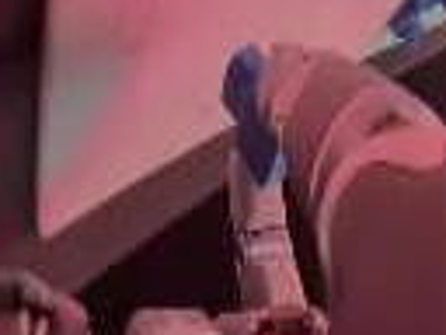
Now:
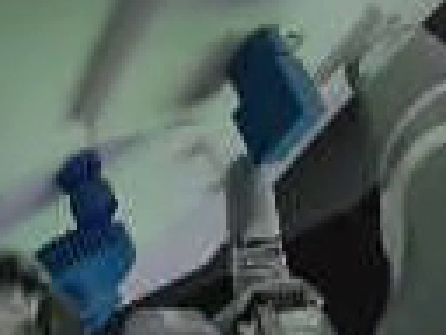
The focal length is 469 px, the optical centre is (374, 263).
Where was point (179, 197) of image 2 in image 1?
out of view
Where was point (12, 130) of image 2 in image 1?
out of view
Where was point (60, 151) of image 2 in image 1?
out of view
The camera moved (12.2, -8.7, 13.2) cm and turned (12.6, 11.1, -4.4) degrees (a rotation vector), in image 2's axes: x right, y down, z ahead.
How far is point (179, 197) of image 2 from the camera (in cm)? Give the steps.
Match in image 1: out of view, so can't triangulate
Estimated depth ≈ 20.2 cm
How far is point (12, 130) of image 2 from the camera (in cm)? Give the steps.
Match in image 1: out of view, so can't triangulate
Estimated depth ≈ 8.9 cm
